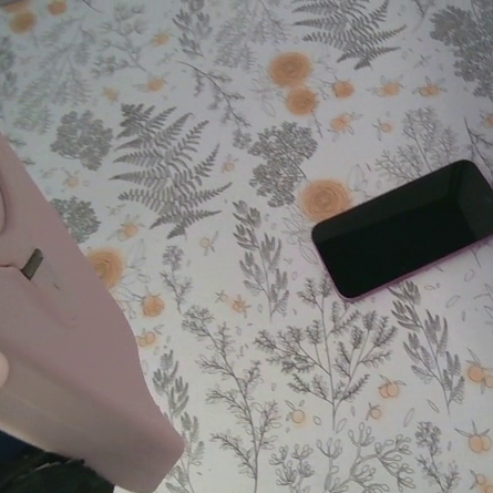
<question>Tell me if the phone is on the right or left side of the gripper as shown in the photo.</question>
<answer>right</answer>
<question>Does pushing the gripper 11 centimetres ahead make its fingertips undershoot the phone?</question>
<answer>yes</answer>
